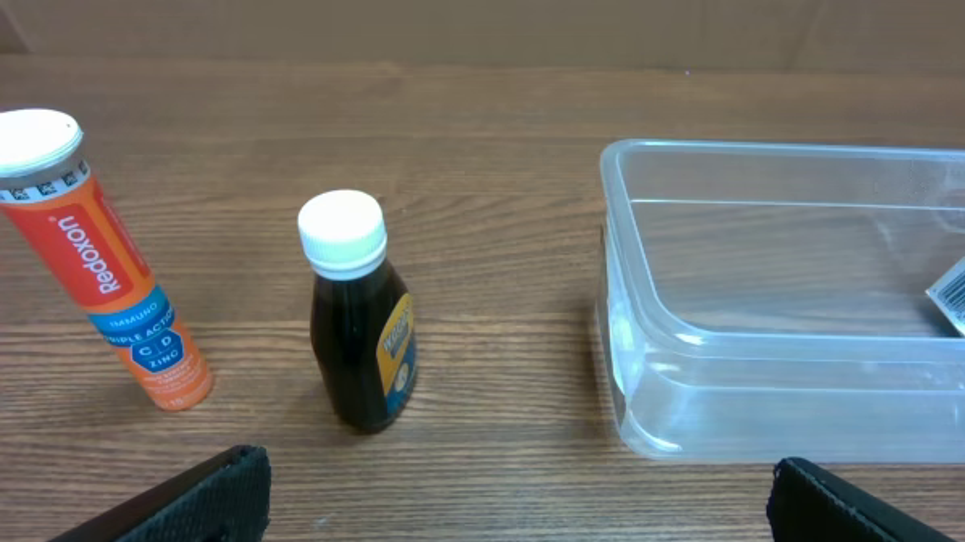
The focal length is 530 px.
After rotating the photo 90 degrees clockwise, is the orange tube lower or higher than the white cap seen at (359, 315)? Answer: Higher.
Which side edge, left or right, could the orange tube reach with the shorter sideways trip? Answer: Left.
Would a small move of the gripper to the camera's right take it farther from the white cap seen at (359, 315)? Answer: Yes.
